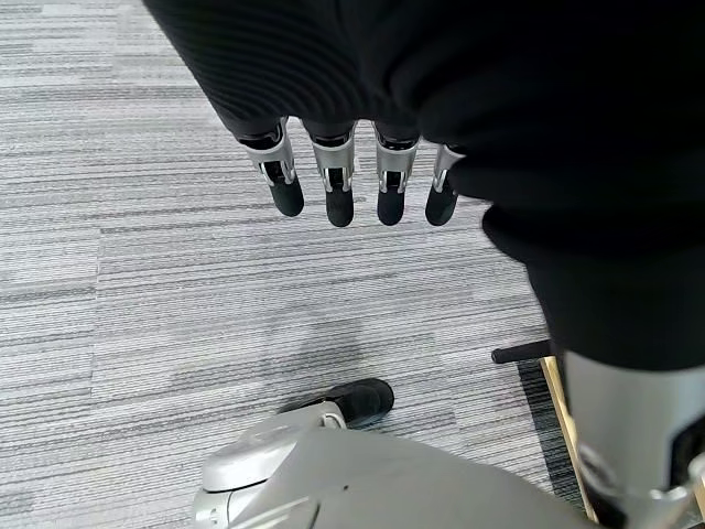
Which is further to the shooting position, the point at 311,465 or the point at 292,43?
the point at 311,465

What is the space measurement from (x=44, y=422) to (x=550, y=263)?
660 mm

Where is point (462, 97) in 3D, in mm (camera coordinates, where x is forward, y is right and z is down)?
(56, 16, -30)

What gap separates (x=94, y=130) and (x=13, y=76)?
199 mm

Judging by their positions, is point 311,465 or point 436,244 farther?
point 436,244

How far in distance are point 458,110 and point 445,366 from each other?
57.6 cm

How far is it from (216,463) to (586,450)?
29.4 centimetres

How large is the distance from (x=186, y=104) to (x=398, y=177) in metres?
0.674

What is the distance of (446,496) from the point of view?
105 mm

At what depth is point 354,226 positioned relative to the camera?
0.649 meters

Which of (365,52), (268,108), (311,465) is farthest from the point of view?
(311,465)

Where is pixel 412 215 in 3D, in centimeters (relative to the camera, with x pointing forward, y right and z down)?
(68.2, 10.3, -13.6)

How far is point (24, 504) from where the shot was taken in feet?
1.460

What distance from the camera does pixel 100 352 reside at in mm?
515

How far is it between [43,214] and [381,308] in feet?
1.889

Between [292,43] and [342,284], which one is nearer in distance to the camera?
[292,43]

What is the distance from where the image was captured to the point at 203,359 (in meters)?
0.534

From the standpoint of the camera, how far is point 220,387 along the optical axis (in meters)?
0.526

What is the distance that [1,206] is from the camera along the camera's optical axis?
55.3cm

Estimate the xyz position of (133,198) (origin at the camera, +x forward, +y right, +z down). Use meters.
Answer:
(0.591, -0.387, -0.146)

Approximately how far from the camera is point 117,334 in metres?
0.525

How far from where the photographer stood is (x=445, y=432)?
55.8 cm

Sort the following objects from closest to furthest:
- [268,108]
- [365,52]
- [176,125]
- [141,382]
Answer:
1. [365,52]
2. [268,108]
3. [141,382]
4. [176,125]
